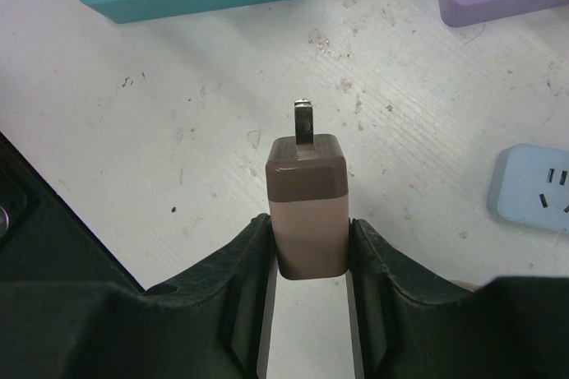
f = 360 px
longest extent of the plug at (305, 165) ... 63 millimetres
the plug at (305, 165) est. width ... 26 millimetres
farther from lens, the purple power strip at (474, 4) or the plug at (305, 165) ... the purple power strip
